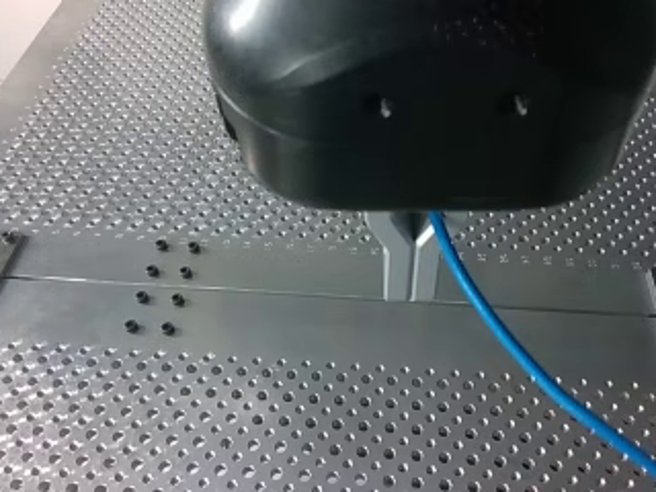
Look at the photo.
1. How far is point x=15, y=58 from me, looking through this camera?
Roughly 86.6 cm from the viewpoint.
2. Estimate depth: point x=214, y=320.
I'd estimate 53.1 cm.
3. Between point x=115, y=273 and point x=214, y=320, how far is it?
Somewhere around 10.7 cm.
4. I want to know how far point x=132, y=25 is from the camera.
I'd estimate 84.4 cm.
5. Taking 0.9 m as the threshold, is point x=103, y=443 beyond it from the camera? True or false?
false
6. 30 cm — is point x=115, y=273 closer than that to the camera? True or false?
false
